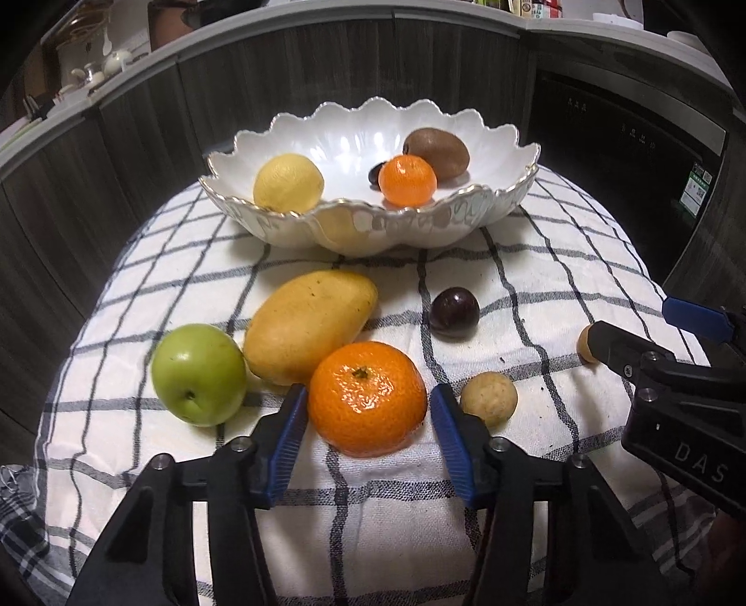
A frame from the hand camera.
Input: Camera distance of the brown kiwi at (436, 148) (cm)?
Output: 21.9 centimetres.
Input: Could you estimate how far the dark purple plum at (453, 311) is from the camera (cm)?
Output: 14.3 centimetres.
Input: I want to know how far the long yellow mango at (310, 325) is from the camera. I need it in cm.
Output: 12.2 centimetres.
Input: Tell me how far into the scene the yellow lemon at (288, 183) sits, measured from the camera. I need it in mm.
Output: 182 millimetres.
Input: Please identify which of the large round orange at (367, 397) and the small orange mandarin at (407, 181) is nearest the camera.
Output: The large round orange.
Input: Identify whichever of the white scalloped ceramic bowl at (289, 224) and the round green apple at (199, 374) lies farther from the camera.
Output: The white scalloped ceramic bowl.
